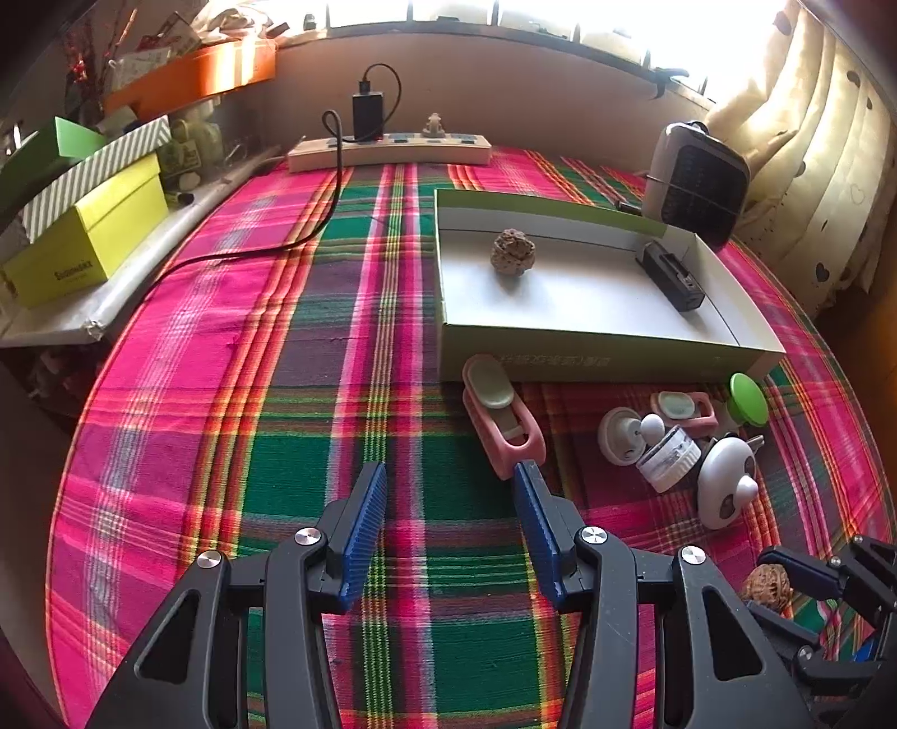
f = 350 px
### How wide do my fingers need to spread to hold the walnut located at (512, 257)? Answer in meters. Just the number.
0.026

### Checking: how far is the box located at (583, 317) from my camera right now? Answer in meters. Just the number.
0.195

